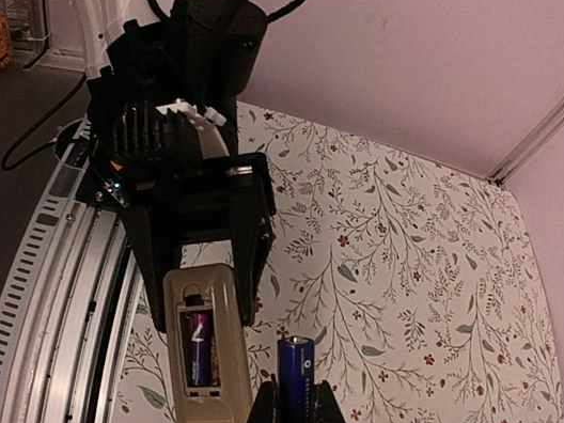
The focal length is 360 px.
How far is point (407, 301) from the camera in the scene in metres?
0.481

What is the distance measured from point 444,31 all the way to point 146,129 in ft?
1.841

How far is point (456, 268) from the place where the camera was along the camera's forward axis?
543 millimetres

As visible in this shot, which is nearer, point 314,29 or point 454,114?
point 314,29

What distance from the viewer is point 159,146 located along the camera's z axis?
14.7 cm

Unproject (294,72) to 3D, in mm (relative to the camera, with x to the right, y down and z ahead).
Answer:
(21, -248, 616)

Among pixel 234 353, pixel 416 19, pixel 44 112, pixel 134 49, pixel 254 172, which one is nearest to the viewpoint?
pixel 234 353

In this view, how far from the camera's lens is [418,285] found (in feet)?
1.645

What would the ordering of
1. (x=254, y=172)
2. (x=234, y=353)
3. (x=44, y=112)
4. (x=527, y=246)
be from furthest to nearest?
(x=527, y=246) > (x=44, y=112) > (x=254, y=172) > (x=234, y=353)

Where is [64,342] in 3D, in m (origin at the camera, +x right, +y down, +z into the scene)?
(-0.233, 0.139, 0.325)

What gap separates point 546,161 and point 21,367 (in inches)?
37.58

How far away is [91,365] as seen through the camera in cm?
32.2

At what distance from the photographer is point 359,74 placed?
0.608 meters

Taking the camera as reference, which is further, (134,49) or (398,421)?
(398,421)

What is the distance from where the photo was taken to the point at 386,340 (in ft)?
1.439

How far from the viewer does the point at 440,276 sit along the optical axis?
52.4 centimetres

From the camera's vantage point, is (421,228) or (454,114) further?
(454,114)

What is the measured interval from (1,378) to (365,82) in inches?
27.45

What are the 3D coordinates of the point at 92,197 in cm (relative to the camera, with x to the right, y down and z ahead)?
(-23.8, -1.8, 41.5)

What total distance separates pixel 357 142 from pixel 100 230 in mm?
449

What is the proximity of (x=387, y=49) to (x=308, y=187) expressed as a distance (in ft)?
0.912

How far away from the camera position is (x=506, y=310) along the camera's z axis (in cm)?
52.6

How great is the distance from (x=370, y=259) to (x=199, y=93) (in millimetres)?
354
